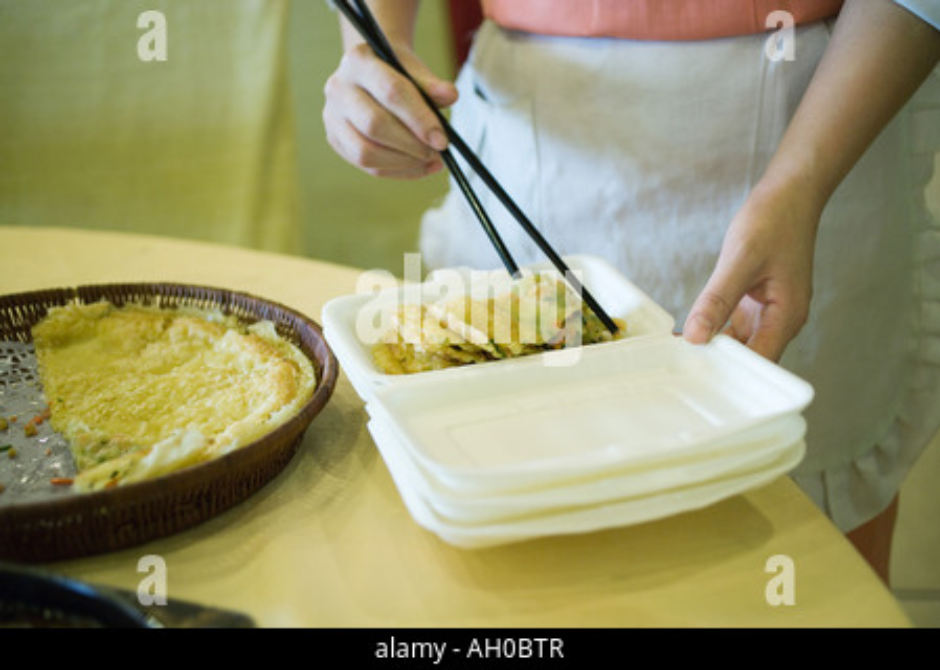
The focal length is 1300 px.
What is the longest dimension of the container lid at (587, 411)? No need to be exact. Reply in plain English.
That's around 20 cm.
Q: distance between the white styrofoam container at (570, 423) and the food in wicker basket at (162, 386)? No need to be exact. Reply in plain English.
I get 23 cm.
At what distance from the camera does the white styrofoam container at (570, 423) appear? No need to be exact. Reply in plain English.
The camera is 59 cm from the white styrofoam container at (570, 423).
